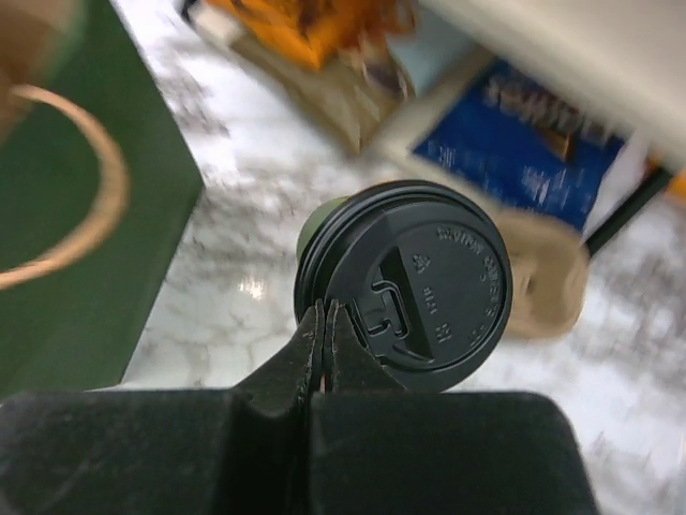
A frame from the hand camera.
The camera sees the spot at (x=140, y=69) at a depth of 23.4 cm.
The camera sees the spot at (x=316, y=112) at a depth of 41.9 cm.
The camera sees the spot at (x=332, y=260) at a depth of 14.9 cm.
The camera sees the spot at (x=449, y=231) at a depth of 15.6 cm.
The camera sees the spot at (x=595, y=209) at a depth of 47.7 cm.
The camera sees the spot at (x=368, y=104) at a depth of 41.0 cm.
